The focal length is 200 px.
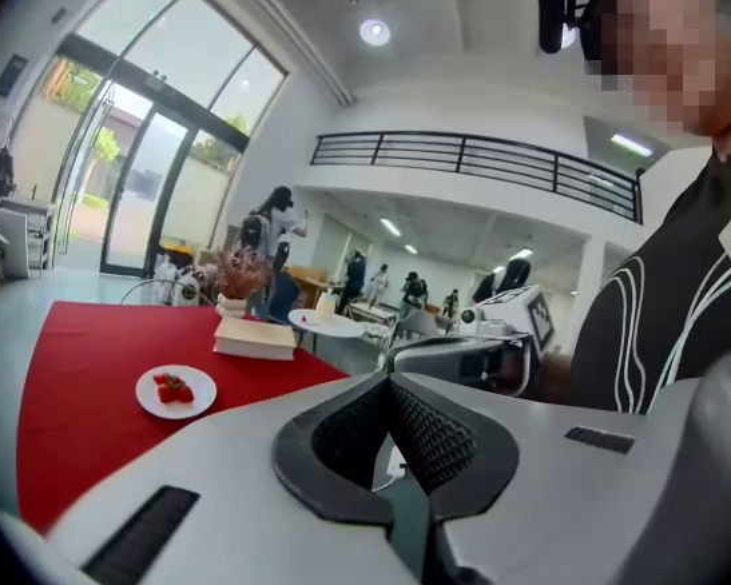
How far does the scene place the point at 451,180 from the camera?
8.368 ft

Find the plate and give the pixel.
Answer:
(177, 392)

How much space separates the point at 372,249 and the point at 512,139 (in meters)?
4.484

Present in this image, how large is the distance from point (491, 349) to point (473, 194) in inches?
119.71

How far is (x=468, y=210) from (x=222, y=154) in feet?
14.529

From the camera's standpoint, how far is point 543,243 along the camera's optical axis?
3068 millimetres

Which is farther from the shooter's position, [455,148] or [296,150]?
[296,150]

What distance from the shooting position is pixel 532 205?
209.5cm

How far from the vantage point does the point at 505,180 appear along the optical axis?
7.406 feet

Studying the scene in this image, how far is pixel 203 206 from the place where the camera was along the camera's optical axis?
2.748 m

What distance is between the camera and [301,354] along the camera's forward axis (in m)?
0.619

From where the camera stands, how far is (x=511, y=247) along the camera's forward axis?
3838mm

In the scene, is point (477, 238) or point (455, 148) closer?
point (455, 148)

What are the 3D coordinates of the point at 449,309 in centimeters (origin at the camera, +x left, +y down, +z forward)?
(-239.2, 50.4, 548.2)

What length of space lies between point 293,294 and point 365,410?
1.997 m

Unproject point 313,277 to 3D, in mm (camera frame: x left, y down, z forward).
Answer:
(1209, -347, 4625)

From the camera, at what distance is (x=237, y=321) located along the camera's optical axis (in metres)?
0.588

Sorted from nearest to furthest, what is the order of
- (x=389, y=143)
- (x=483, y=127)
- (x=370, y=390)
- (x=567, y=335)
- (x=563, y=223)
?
(x=370, y=390)
(x=563, y=223)
(x=483, y=127)
(x=389, y=143)
(x=567, y=335)
